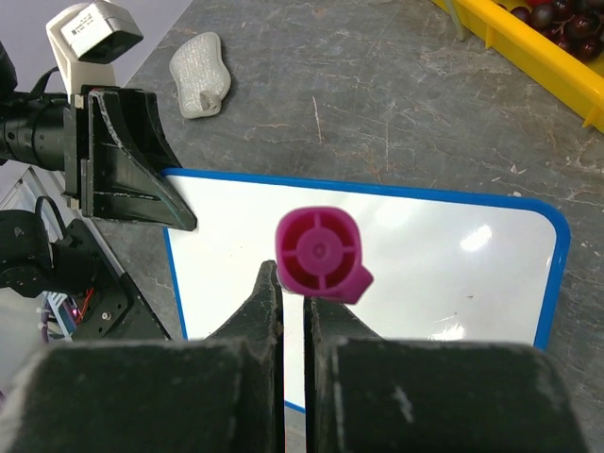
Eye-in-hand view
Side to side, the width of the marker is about twenty millimetres.
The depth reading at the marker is eighty-six millimetres.
